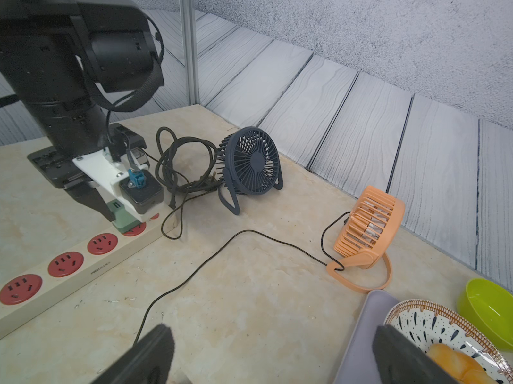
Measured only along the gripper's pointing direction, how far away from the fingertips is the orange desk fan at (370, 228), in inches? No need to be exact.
9 inches.
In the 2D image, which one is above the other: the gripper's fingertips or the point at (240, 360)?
The gripper's fingertips.
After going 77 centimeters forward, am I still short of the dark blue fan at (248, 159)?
No.
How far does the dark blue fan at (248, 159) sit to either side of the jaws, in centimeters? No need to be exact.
Left by 5 centimeters.
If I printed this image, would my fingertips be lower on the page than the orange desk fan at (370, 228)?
Yes.
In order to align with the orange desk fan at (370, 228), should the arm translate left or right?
Right.
